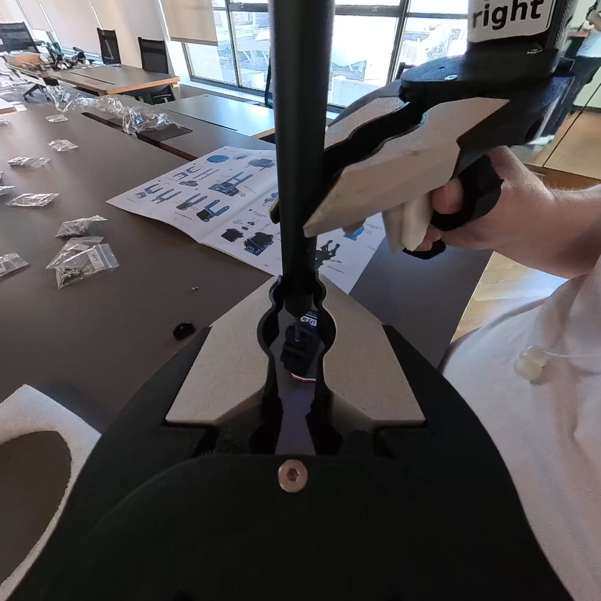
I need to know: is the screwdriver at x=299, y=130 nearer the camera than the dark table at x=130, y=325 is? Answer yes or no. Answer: yes
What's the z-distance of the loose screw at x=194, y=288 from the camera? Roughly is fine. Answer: Roughly 28 cm from the viewpoint.
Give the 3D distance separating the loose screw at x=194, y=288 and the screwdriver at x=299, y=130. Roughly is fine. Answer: Roughly 24 cm.
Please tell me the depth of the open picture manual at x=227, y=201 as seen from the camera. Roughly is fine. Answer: The camera is 39 cm from the open picture manual at x=227, y=201.
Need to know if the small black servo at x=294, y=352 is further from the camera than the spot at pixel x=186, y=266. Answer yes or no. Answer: no
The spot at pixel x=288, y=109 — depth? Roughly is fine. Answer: Close to 7 cm.
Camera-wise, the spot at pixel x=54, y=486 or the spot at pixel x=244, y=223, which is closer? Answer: Pretty sure it's the spot at pixel x=54, y=486.
